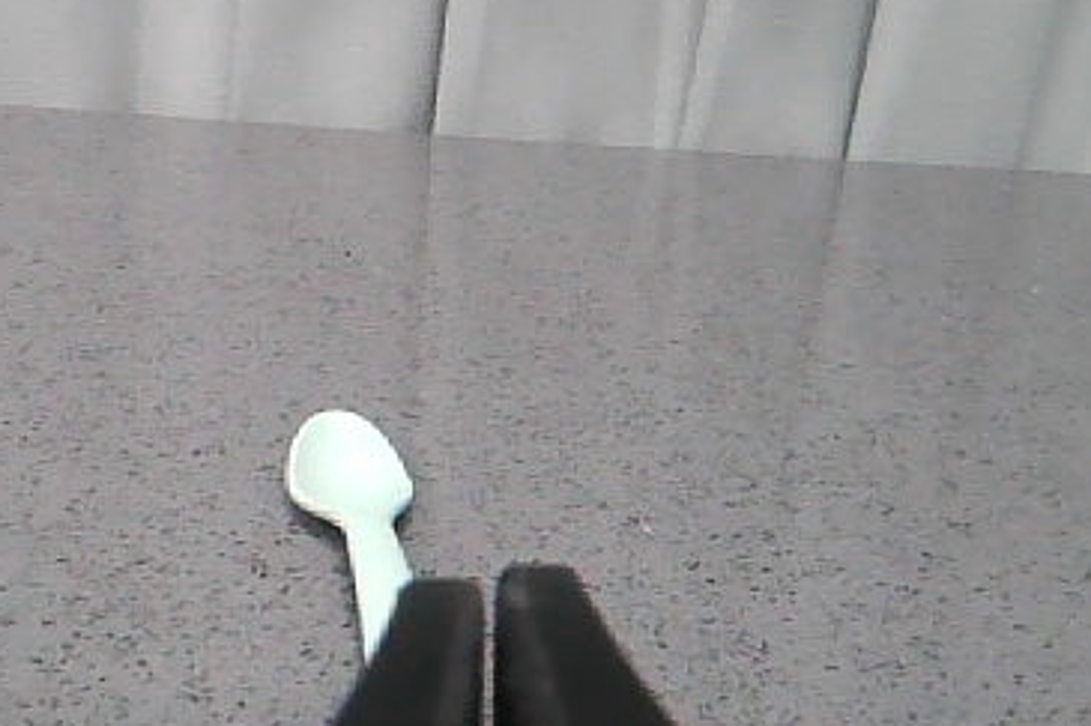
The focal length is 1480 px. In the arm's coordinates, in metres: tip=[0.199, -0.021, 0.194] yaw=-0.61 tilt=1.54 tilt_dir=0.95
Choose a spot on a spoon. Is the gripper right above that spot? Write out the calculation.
Spoon: at (354, 494)
Going straight down, the gripper lands: below the image
Error right in the image ≈ -0.013 m
Error up in the image ≈ 0.228 m
Image right, in the arm's axes = (cos(yaw), sin(yaw)) = (cos(-0.61), sin(-0.61)) = (0.820, -0.573)
Image up, in the arm's axes = (-sin(yaw), cos(yaw)) = (0.573, 0.820)
Move = error right · image right + error up · image up = -0.013 · (0.820, -0.573) + 0.228 · (0.573, 0.820) = (0.120, 0.194) m
New position = tip + move = (0.199, -0.021) + (0.120, 0.194) = (0.319, 0.173) m
Distance to move = √(0.120² + 0.194²) = 0.228 m
Lined up (within 0.02 m)? 0.228 ≥ 0.02, so no
